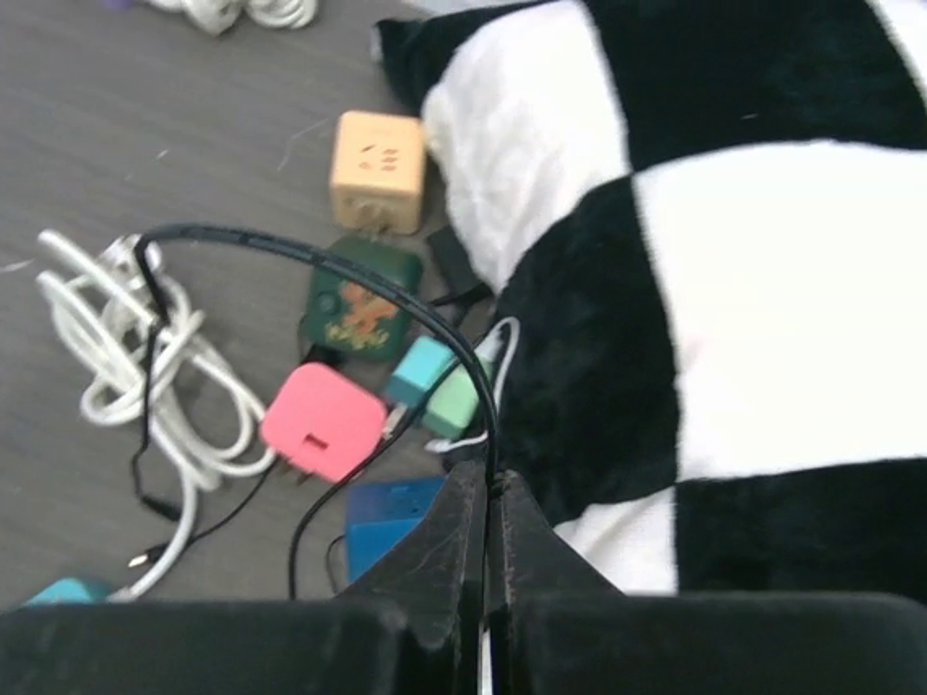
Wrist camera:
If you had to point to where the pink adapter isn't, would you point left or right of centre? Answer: right
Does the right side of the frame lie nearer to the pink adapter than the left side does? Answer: no
